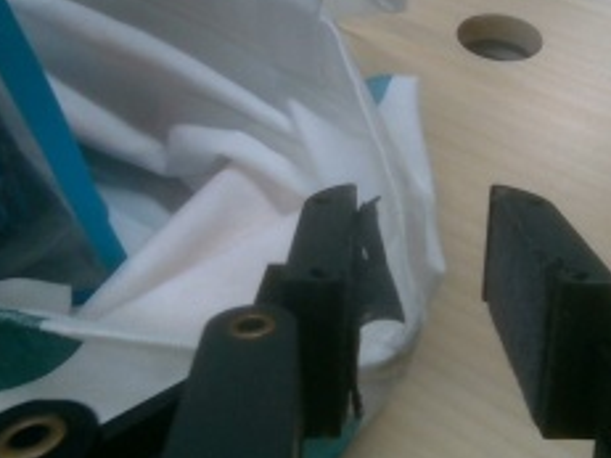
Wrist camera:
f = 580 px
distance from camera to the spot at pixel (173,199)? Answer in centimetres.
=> 25.0cm
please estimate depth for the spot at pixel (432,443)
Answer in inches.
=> 7.2in
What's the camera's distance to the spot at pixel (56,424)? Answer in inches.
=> 2.5in
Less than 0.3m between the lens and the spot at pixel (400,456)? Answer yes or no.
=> yes
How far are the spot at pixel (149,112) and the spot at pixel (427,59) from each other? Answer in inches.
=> 5.8in
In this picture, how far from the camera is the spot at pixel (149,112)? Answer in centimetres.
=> 25.3cm
